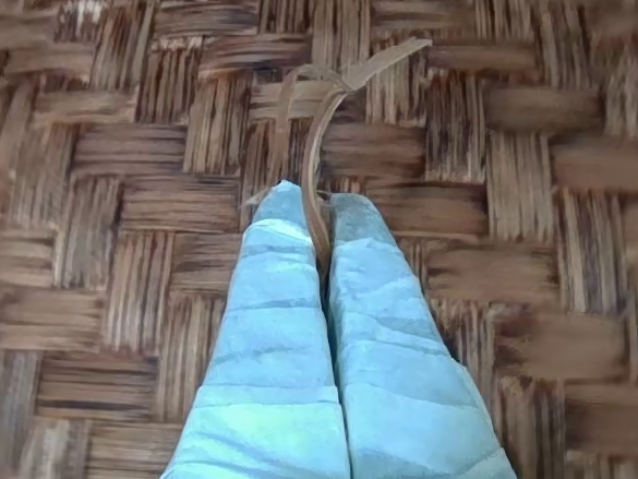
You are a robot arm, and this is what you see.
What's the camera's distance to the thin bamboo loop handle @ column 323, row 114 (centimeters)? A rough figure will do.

The thin bamboo loop handle @ column 323, row 114 sits about 18 centimeters away.

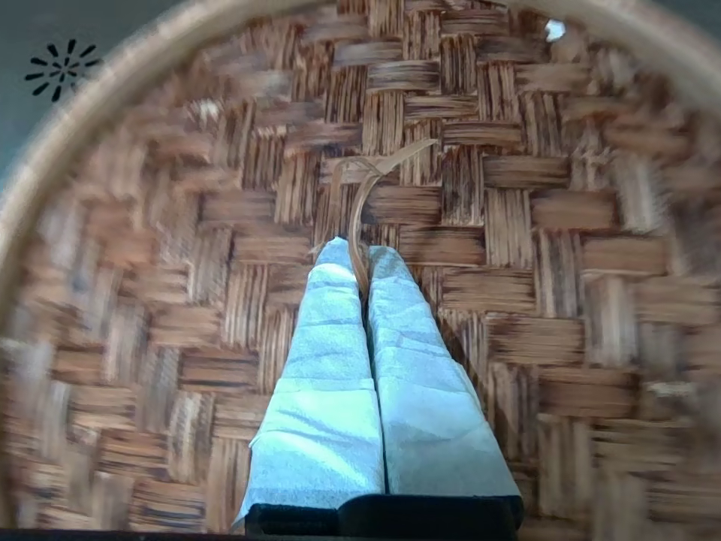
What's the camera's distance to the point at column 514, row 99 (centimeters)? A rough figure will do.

The point at column 514, row 99 sits about 18 centimeters away.

